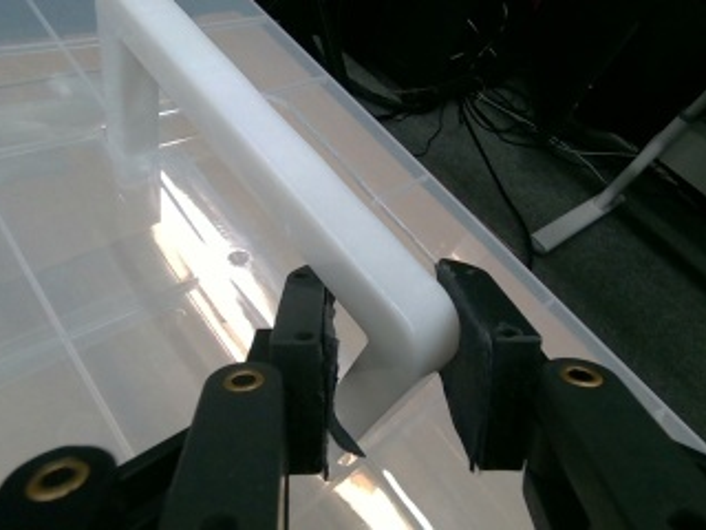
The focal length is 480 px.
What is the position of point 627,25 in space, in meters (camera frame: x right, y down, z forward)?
(0.786, -0.685, 1.372)

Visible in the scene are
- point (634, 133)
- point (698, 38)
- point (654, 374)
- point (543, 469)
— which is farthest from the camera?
point (634, 133)

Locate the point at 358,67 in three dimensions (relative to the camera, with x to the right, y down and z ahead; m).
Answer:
(0.020, -0.716, 1.735)

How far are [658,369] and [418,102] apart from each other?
1115 mm

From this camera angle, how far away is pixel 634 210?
1.659 meters

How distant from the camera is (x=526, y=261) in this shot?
138.4cm

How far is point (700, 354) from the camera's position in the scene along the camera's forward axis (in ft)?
4.426

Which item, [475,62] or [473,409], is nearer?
[473,409]

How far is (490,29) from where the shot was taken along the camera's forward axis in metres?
1.562

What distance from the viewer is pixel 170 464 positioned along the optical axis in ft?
0.212

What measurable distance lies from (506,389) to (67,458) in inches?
2.43

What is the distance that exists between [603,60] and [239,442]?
173.1 centimetres

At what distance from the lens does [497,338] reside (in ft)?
0.247

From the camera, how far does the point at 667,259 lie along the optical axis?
1.553m

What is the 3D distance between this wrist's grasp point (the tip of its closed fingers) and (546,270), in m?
1.382

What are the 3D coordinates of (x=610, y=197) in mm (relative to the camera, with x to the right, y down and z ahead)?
(815, -214, 1527)

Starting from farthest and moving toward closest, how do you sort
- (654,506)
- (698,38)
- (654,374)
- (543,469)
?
(698,38), (654,374), (543,469), (654,506)

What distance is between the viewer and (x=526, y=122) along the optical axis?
1754mm

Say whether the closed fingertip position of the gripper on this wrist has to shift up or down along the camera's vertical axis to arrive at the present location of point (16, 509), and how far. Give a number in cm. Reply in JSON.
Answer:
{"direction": "down", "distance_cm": 1.9}

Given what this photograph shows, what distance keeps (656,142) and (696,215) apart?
0.554m

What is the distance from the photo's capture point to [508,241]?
4.656 ft

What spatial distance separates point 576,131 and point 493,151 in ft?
1.320

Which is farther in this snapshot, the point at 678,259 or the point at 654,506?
the point at 678,259

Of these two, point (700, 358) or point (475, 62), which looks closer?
point (700, 358)

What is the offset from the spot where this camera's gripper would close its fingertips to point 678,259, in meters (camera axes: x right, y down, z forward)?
(1.053, -0.025, 1.455)

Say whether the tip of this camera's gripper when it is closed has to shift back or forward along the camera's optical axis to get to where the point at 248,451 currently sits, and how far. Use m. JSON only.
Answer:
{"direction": "back", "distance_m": 0.056}

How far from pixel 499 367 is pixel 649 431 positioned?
0.021 m
